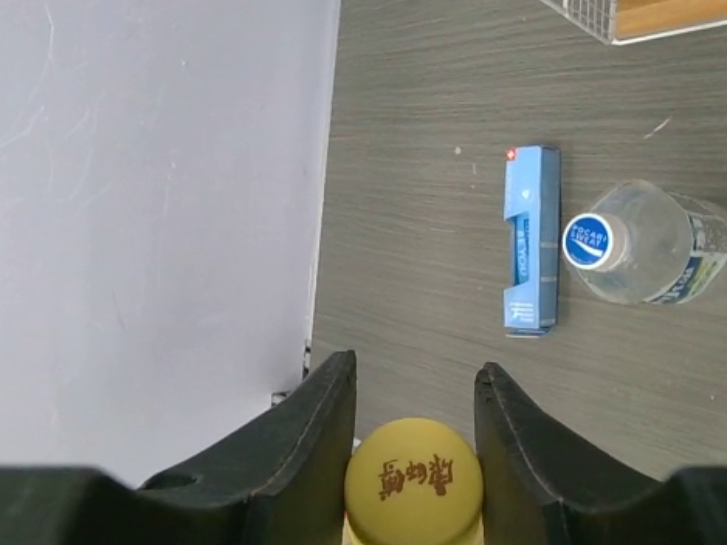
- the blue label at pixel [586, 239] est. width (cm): 2
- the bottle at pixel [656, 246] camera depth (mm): 320
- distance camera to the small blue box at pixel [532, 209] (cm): 53
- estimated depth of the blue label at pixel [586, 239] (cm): 31
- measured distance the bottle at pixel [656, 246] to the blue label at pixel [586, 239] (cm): 4
